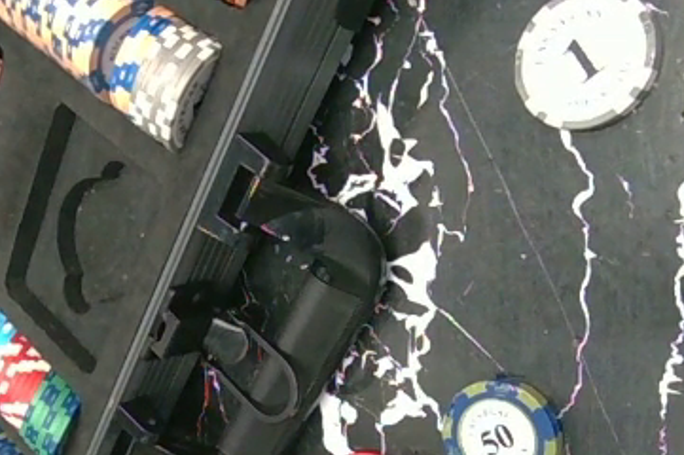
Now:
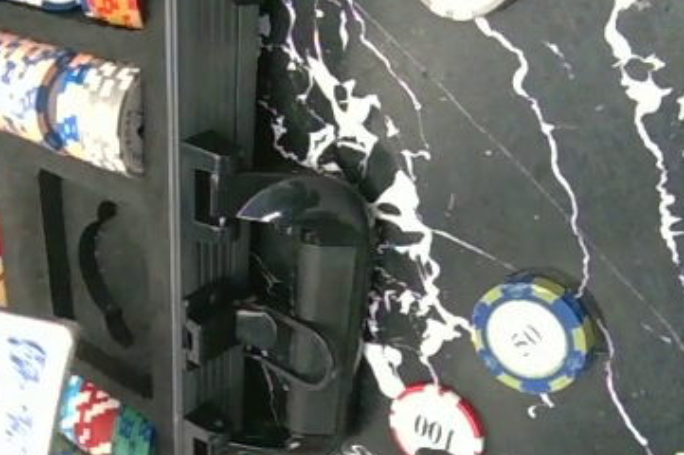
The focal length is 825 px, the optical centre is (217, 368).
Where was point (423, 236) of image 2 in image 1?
[426, 310]
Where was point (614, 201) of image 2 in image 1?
[626, 343]
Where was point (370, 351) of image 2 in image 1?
[327, 402]
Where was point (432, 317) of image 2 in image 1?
[404, 390]
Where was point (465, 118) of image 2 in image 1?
[512, 216]
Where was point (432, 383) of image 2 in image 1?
[383, 454]
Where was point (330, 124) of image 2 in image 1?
[375, 172]
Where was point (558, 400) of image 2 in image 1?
out of view
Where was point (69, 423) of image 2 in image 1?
out of view
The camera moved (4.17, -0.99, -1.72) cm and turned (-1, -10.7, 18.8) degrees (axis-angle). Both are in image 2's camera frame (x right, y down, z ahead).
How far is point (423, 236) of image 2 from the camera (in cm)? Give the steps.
Same point in image 1: (426, 310)
Lens distortion: small
Corrected for the turn = (426, 310) rotated by (1, 10.7, -18.8) degrees = (563, 197)
Disparity in x = 563 - 423 = 140 px
Pixels from centre = 563 - 217 = 346 px
Depth = (focal length · move right - pixels from centre · move ahead) / disparity = (825 · 4.17 - 346 · (-1.72)) / 140 = (3440.25 - (-595.12)) / 140 = 4035.37 / 140 = 28.8 cm
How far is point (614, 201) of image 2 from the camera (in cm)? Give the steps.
Same point in image 1: (626, 343)
Lens distortion: small
Corrected for the turn = (626, 343) rotated by (1, 10.7, -18.8) degrees = (801, 151)
Disparity in x = 801 - 614 = 187 px
Pixels from centre = 801 - 217 = 584 px
Depth = (focal length · move right - pixels from centre · move ahead) / disparity = (825 · 4.17 - 584 · (-1.72)) / 187 = (3440.25 - (-1004.48)) / 187 = 4444.73 / 187 = 23.8 cm
